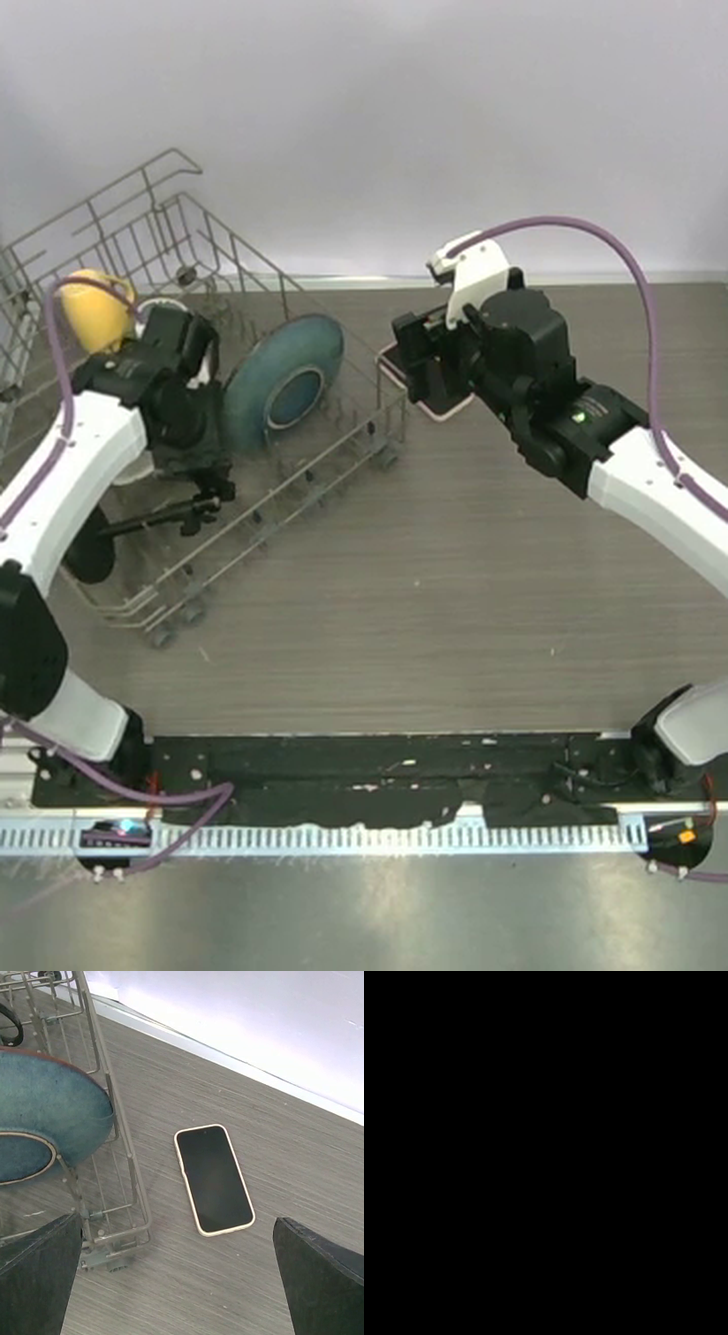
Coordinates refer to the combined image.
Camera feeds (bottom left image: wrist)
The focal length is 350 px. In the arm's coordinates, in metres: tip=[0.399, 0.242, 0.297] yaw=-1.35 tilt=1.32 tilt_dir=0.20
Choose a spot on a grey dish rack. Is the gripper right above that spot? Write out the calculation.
Grey dish rack: pixel (120, 1160)
Spot straight below the gripper: (158, 1300)
Gap right in the image ~ -0.057 m
Gap up in the image ~ 0.176 m
Image right, in the arm's axes = (cos(yaw), sin(yaw)) = (cos(-1.35), sin(-1.35)) = (0.219, -0.976)
Image up, in the arm's axes = (-sin(yaw), cos(yaw)) = (0.976, 0.219)
Move = gap right * image right + gap up * image up = -0.057 * (0.219, -0.976) + 0.176 * (0.976, 0.219) = (0.159, 0.094) m
New position = tip + move = (0.399, 0.242) + (0.159, 0.094) = (0.558, 0.336) m
Distance to move = sqrt(0.159**2 + 0.094**2) = 0.185 m
Lined up (within 0.02 m)? 0.185 >= 0.02, so no
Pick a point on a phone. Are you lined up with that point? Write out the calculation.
Phone: pixel (213, 1180)
Spot straight below the gripper: (158, 1300)
Gap right in the image ~ 0.067 m
Gap up in the image ~ 0.150 m
Image right, in the arm's axes = (cos(yaw), sin(yaw)) = (cos(-1.35), sin(-1.35)) = (0.219, -0.976)
Image up, in the arm's axes = (-sin(yaw), cos(yaw)) = (0.976, 0.219)
Move = gap right * image right + gap up * image up = 0.067 * (0.219, -0.976) + 0.150 * (0.976, 0.219) = (0.161, -0.033) m
New position = tip + move = (0.399, 0.242) + (0.161, -0.033) = (0.560, 0.209) m
Distance to move = sqrt(0.161**2 + (-0.033)**2) = 0.164 m
Lined up (within 0.02 m)? 0.164 >= 0.02, so no
